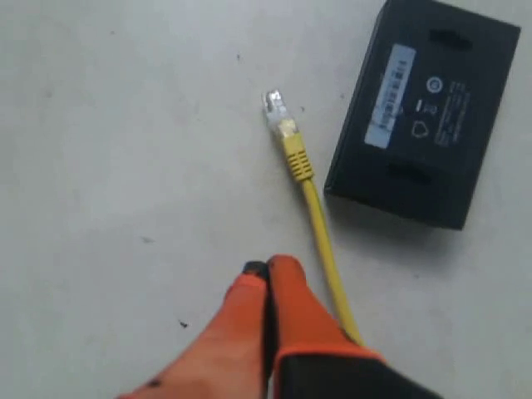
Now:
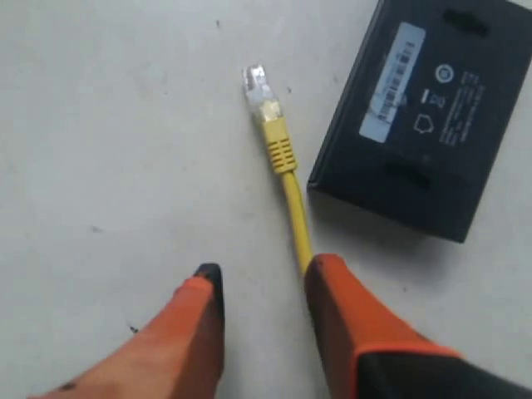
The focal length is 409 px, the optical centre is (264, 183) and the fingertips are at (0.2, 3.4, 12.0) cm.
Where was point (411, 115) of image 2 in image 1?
[408, 122]
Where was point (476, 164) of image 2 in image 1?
[468, 160]
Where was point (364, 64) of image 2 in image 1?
[365, 82]
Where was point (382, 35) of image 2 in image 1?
[378, 56]
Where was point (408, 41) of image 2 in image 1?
[401, 59]
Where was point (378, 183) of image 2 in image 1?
[384, 183]
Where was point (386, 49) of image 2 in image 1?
[382, 68]
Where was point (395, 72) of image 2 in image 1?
[391, 87]
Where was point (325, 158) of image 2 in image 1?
[337, 165]
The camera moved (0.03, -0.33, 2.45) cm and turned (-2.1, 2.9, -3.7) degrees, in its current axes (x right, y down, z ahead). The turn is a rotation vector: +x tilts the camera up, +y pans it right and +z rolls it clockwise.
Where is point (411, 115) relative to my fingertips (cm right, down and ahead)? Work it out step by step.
Same point in image 1: (408, 122)
Lens distortion: small
With the camera's turn undone = (408, 122) rotated by (2.1, -2.9, 3.7) degrees = (390, 116)
Shift in x = 390 - 411 = -21 px
Pixels from centre = 390 - 264 = 126 px
Depth = (focal length * move right - pixels from centre * move ahead) / shift = (409 * 0.03 - 126 * 2.45) / (-21) = (12.27 - 308.7) / (-21) = -296.43 / (-21) = 14.1 cm
Right of the camera = (x - centre x) * depth / focal length = (411 - 264) * 14.1 / 409 = 5.1 cm
Down from the camera = (y - centre y) * depth / focal length = (115 - 183) * 14.1 / 409 = -2.3 cm
From the fingertips = (right, down, depth) - fingertips = (5.1, -2.3, 14.1) - (0.2, 3.4, 12.0) = (4.9, -5.7, 2.1) cm
Would the fingertips close on that exact spot? no
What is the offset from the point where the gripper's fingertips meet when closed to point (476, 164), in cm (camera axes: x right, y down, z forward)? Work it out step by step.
Same point in image 1: (468, 160)
Lens distortion: small
With the camera's turn undone = (468, 160) rotated by (2.1, -2.9, 3.7) degrees = (445, 158)
Shift in x = 445 - 476 = -31 px
Pixels from centre = 445 - 264 = 181 px
Depth = (focal length * move right - pixels from centre * move ahead) / shift = (409 * 0.03 - 181 * 2.45) / (-31) = (12.27 - 443.45) / (-31) = -431.18 / (-31) = 13.9 cm
Right of the camera = (x - centre x) * depth / focal length = (476 - 264) * 13.9 / 409 = 7.2 cm
Down from the camera = (y - centre y) * depth / focal length = (164 - 183) * 13.9 / 409 = -0.6 cm
From the fingertips = (right, down, depth) - fingertips = (7.2, -0.6, 13.9) - (0.2, 3.4, 12.0) = (7.0, -4.0, 1.9) cm
Would the fingertips close on that exact spot? no
